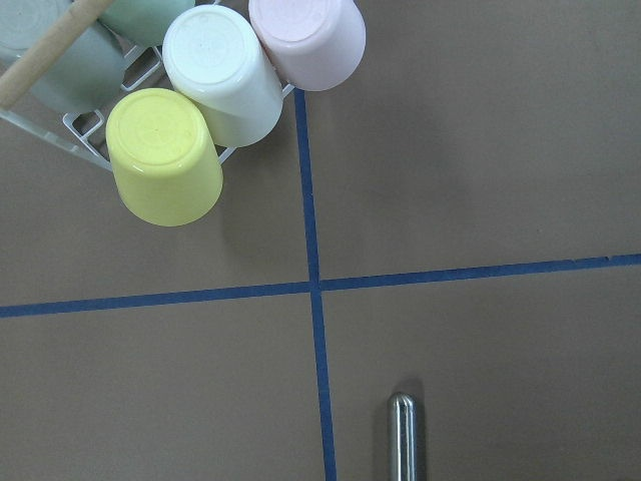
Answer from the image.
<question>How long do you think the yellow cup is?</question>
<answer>It's 9.4 cm long.</answer>
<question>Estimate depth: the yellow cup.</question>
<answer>The camera is 27.3 cm from the yellow cup.</answer>
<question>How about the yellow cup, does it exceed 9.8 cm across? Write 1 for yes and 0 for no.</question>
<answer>0</answer>
